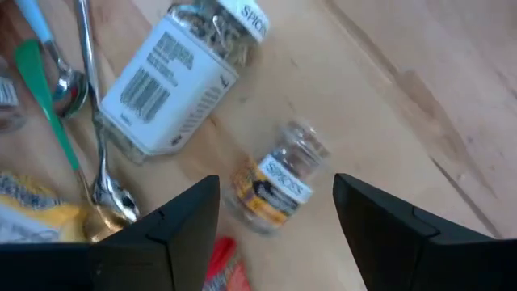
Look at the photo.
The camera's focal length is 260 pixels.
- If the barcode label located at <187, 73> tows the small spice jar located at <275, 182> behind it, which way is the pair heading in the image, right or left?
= left
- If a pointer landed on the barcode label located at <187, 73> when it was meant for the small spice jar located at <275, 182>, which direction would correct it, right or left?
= right
